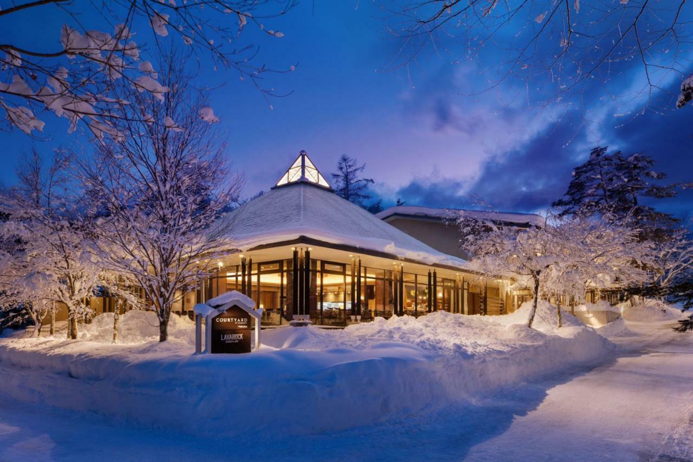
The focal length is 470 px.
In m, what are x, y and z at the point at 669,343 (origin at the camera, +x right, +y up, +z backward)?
(15.49, -5.40, -22.34)

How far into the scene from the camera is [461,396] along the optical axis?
32.3ft

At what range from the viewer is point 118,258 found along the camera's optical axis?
39.5ft

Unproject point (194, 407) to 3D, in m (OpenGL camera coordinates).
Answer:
(-2.49, -2.89, -7.63)

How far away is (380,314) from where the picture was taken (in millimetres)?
22609

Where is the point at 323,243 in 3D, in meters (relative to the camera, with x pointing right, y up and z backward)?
(-0.85, -0.48, -17.14)

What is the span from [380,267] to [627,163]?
3145 centimetres

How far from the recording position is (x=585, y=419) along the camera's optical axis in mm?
8102

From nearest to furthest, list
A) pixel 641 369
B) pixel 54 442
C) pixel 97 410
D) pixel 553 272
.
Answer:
1. pixel 54 442
2. pixel 97 410
3. pixel 641 369
4. pixel 553 272

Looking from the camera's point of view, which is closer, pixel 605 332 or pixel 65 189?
pixel 65 189

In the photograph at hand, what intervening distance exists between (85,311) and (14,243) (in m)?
6.50

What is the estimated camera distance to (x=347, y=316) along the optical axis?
2055cm

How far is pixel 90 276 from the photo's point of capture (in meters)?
15.4

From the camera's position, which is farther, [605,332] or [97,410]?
[605,332]

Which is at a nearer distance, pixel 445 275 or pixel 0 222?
pixel 0 222

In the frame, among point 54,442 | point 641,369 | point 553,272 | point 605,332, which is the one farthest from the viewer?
point 605,332

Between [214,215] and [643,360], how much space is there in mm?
15331

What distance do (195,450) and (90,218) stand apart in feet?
33.3

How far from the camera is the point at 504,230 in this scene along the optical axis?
21.1 meters

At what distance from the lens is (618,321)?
1172 inches

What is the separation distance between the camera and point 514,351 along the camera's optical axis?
516 inches

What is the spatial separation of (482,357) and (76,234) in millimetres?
13096

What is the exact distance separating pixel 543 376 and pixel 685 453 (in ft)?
23.0
